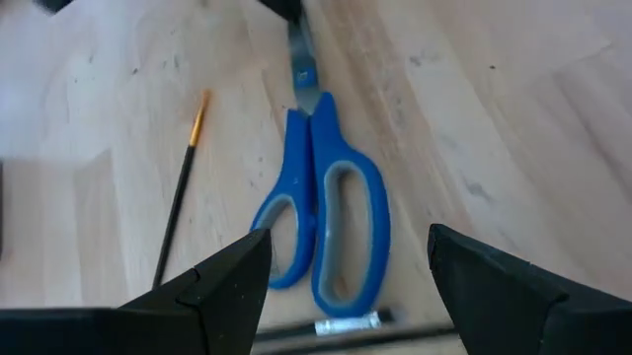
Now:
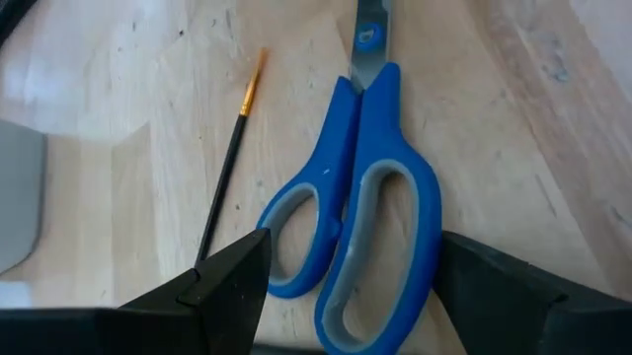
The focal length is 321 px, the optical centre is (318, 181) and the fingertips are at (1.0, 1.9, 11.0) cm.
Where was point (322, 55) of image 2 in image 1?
[253, 99]
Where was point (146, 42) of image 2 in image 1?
[102, 76]
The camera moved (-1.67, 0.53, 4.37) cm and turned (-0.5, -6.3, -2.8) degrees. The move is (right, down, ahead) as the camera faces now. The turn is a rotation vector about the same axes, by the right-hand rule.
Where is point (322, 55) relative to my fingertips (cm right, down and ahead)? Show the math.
In image 1: (253, 99)
Lens distortion: small
Without the rotation = (253, 99) rotated by (0.5, 6.3, 2.8) degrees = (293, 95)
Disparity in y = 95 - 55 = 40 px
Pixels from centre = 95 - 181 = -86 px
Depth = (focal length · move down - pixels from centre · move ahead) / disparity = (321 · 0.53 - (-86) · 4.37) / 40 = (170.13 - (-375.82)) / 40 = 545.95 / 40 = 13.6 cm
Right of the camera = (x - centre x) · depth / focal length = (322 - 318) · 13.6 / 321 = 0.2 cm
Down from the camera = (y - centre y) · depth / focal length = (55 - 181) · 13.6 / 321 = -5.3 cm
Offset = (right, down, depth) - fingertips = (0.2, -5.3, 13.6) - (1.0, 1.9, 11.0) = (-0.8, -7.2, 2.6) cm
Between the fingers? no
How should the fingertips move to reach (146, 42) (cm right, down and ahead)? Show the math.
In image 1: (102, 76)
Lens distortion: small
Without the rotation = (102, 76) rotated by (0.5, 6.3, 2.8) degrees = (154, 71)
Disparity in y = 71 - 42 = 29 px
Pixels from centre = 71 - 181 = -110 px
Depth = (focal length · move down - pixels from centre · move ahead) / disparity = (321 · 0.53 - (-110) · 4.37) / 29 = (170.13 - (-480.7)) / 29 = 650.83 / 29 = 22.4 cm
Right of the camera = (x - centre x) · depth / focal length = (146 - 318) · 22.4 / 321 = -12.0 cm
Down from the camera = (y - centre y) · depth / focal length = (42 - 181) · 22.4 / 321 = -9.7 cm
Offset = (right, down, depth) - fingertips = (-12.0, -9.7, 22.4) - (1.0, 1.9, 11.0) = (-13.0, -11.6, 11.4) cm
Between the fingers? no
